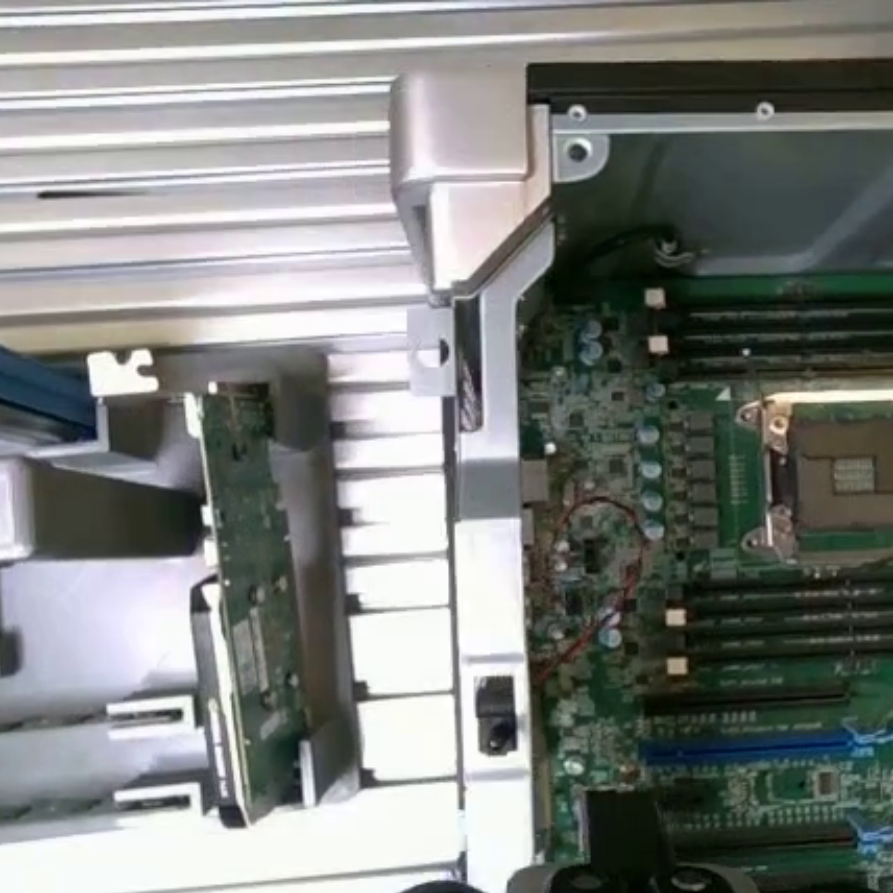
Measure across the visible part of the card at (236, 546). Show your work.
True size: about 15.8 cm
Endpoints: (219, 387), (267, 812)
Size in the image = sqrt((267 - 219)^2 + (812 - 387)^2) = 428 px
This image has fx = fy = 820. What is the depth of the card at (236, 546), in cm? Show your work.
Distance from the camera = focal length * true size / size in the image = 820 * 15.8 / 428 = 30.3 cm
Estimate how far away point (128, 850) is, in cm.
36.4
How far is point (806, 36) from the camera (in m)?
0.389
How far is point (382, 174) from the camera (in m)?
0.383
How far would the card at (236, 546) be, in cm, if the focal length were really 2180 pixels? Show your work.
Distance from the camera = focal length * true size / size in the image = 2180 * 15.8 / 428 = 80.5 cm
